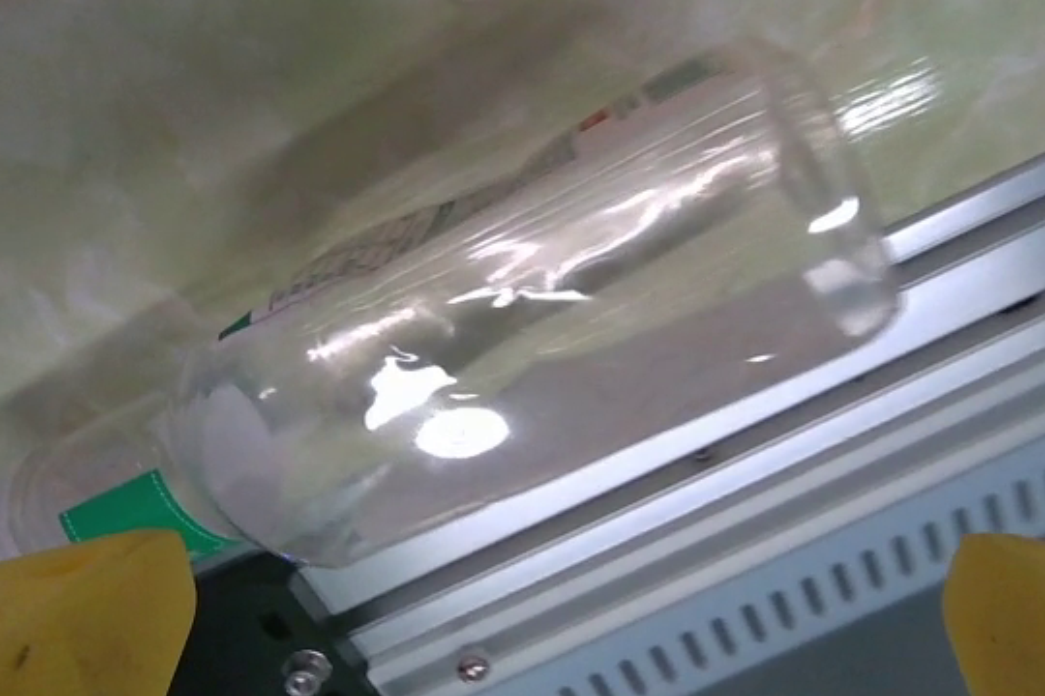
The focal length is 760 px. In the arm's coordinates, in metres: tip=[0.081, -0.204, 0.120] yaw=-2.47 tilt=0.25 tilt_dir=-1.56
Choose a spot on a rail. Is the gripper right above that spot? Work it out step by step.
Rail: at (848, 461)
Where the gripper would land: (503, 272)
Offset right in the image ≈ 0.105 m
Offset up in the image ≈ -0.066 m
Image right, in the arm's axes = (cos(yaw), sin(yaw)) = (cos(-2.47), sin(-2.47)) = (-0.783, -0.622)
Image up, in the arm's axes = (-sin(yaw), cos(yaw)) = (0.622, -0.783)
Move = offset right * image right + offset up * image up = 0.105 * (-0.783, -0.622) + (-0.066) * (0.622, -0.783) = (-0.123, -0.014) m
Target = tip + move = (0.081, -0.204) + (-0.123, -0.014) = (-0.042, -0.218) m
Length of the move = sqrt((-0.123)^2 + (-0.014)^2) = 0.124 m
Lined up (within 0.02 m)? 0.124 >= 0.02, so no
